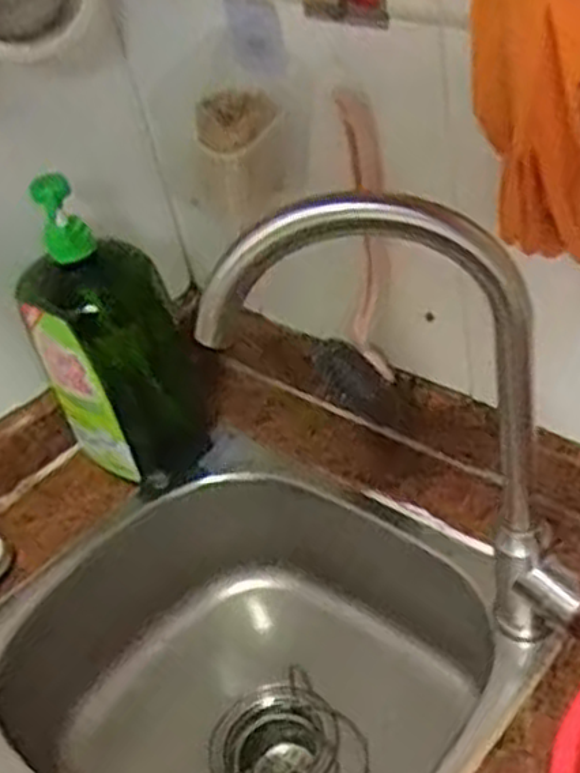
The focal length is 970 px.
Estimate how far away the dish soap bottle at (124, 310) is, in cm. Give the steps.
Opposite edges: (39, 174), (169, 480)
Actual span parallel to the image plane ≈ 28.5 cm
Span in the image = √((169 − 39)² + (480 − 174)²) = 332 px
Distance from the camera = focal length × actual span / span in the image = 970 × 28.5 / 332 = 83.3 cm
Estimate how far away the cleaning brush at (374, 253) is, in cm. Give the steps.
Opposite edges: (356, 89), (374, 371)
Actual span parallel to the image plane ≈ 22.8 cm
Span in the image = √((374 − 356)² + (371 − 89)²) = 283 px
Distance from the camera = focal length × actual span / span in the image = 970 × 22.8 / 283 = 78.1 cm
